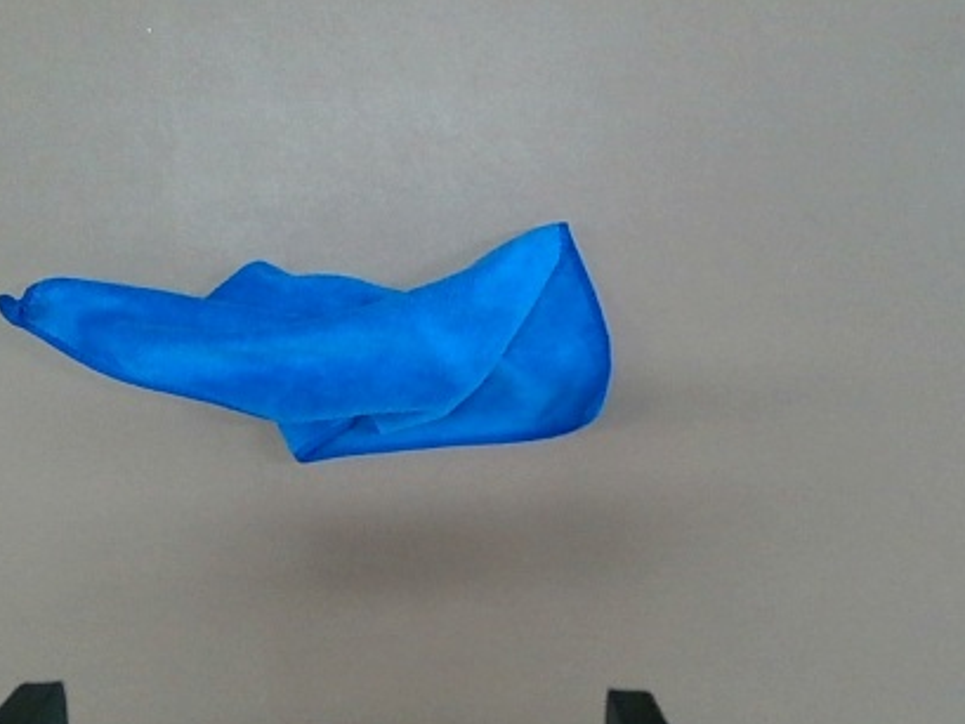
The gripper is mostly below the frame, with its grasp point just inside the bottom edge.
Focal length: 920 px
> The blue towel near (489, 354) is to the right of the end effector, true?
yes
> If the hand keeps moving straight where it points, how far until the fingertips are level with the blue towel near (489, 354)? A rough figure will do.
0.35 m
